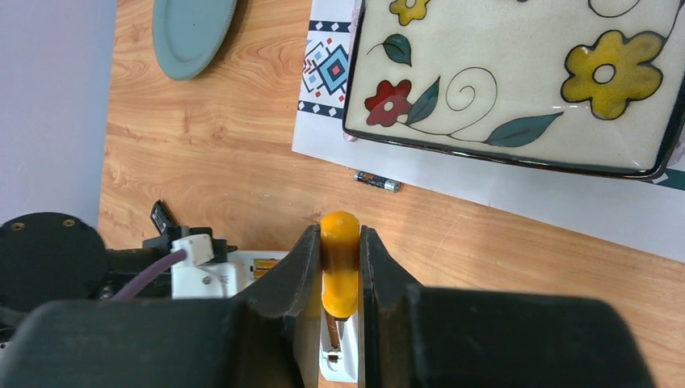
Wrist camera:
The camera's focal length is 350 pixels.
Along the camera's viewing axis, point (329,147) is 32.8 cm out.
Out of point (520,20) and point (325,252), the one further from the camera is point (520,20).
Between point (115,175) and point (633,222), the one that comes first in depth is point (633,222).
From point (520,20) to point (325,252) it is 20.1 cm.
